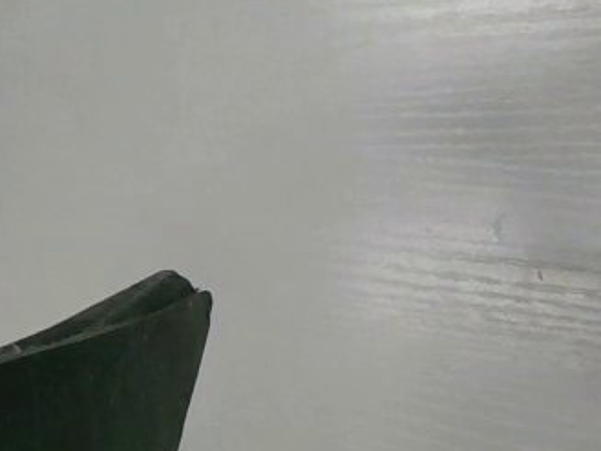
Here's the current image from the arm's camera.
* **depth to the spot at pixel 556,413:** 8.1 in
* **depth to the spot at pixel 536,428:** 8.3 in
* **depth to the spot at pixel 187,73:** 9.9 in
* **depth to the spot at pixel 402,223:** 8.7 in
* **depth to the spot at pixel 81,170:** 11.3 in
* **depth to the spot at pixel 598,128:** 7.3 in
